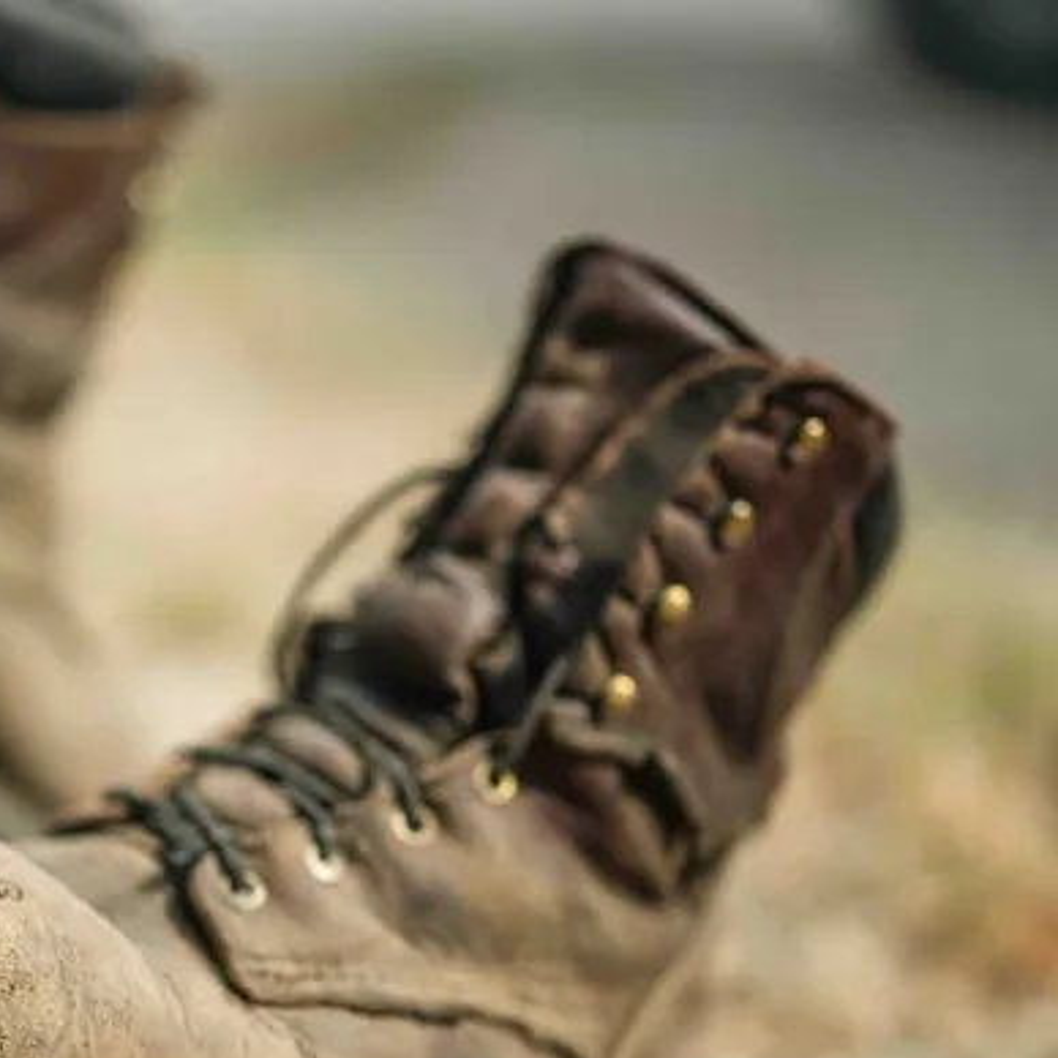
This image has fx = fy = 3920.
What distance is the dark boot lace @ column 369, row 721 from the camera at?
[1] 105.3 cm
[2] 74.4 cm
[1] 105.3 cm
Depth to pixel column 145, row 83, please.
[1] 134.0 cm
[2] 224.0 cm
[1] 134.0 cm
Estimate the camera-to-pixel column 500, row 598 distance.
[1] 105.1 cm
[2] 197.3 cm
[1] 105.1 cm
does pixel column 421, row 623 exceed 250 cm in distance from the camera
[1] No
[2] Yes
[1] No
